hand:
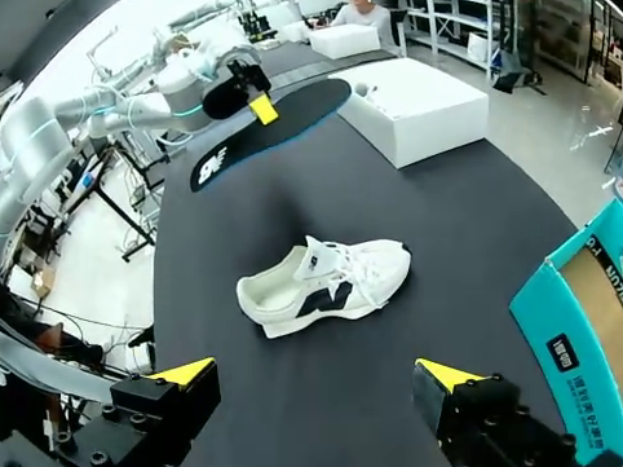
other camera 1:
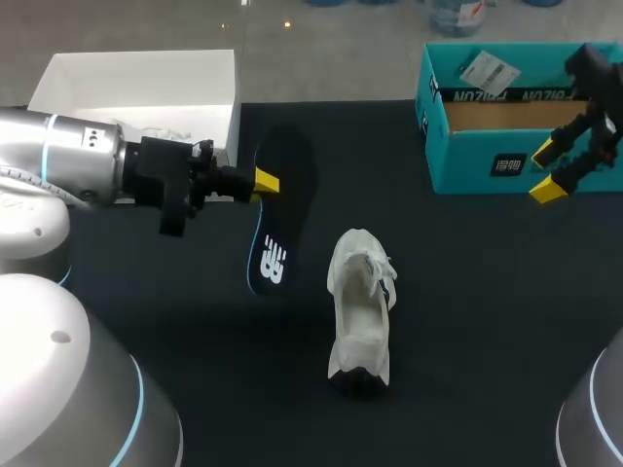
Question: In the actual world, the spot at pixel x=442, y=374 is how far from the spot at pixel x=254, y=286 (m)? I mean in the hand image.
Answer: 0.370 m

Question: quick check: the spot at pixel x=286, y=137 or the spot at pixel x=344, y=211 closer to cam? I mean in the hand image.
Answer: the spot at pixel x=286, y=137

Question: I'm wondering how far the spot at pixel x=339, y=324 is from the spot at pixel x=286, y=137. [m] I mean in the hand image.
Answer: 0.303 m

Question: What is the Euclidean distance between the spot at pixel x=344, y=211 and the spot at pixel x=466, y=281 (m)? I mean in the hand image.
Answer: 0.289 m

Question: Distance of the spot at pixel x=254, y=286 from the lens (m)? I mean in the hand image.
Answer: 0.421 m

